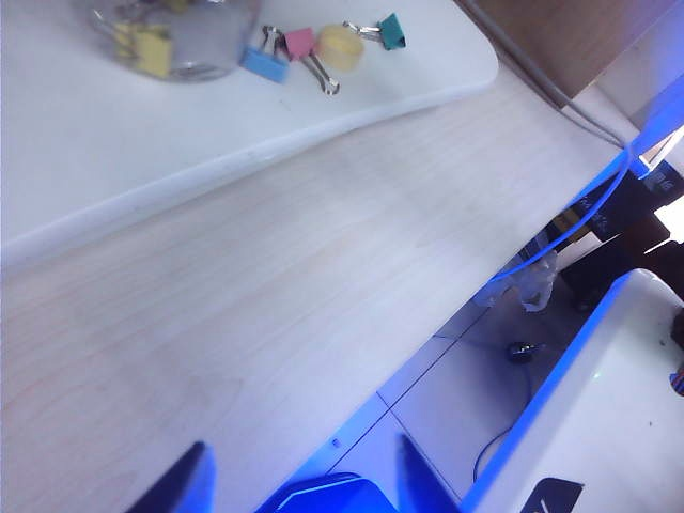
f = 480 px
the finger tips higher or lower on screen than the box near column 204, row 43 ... lower
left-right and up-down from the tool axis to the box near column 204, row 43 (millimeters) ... 83 left; 49 up
